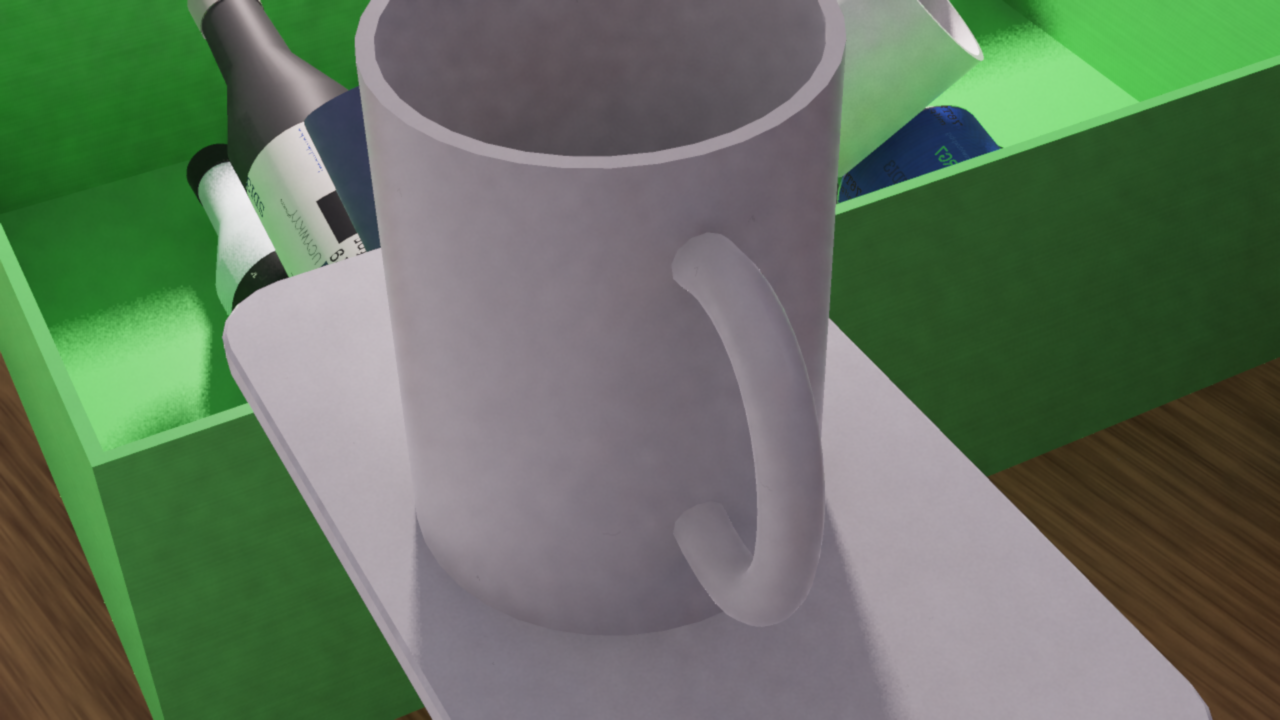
[INFO] the mug at pixel <600, 291>/the spot at <138, 635> farther from lens: the spot at <138, 635>
[INFO] the mug at pixel <600, 291>–the spot at <860, 591> distance: 9.1 cm
[INFO] est. distance the spot at <946, 264> to the spot at <226, 7>: 34.0 cm
[INFO] true distance the spot at <1028, 61> to the spot at <138, 635>: 62.7 cm
[INFO] the spot at <248, 214> depth from viewpoint: 86.5 cm
[INFO] est. distance the spot at <676, 358> to the spot at <248, 214>: 60.3 cm
